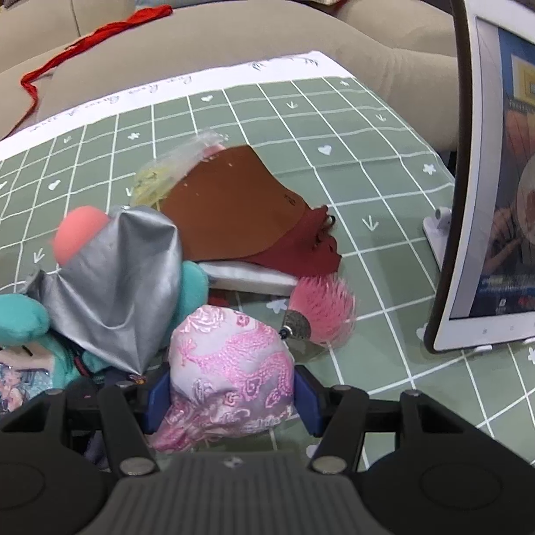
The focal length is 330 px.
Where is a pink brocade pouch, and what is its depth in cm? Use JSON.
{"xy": [230, 363], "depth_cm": 12.5}
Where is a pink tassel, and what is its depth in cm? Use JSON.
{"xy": [320, 314], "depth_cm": 18.1}
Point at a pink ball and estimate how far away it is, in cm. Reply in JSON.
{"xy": [85, 221], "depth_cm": 20.3}
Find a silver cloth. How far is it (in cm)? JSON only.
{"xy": [112, 300], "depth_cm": 18.1}
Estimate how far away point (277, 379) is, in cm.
12.7
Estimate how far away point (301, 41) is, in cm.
45.9
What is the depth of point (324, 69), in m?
0.381
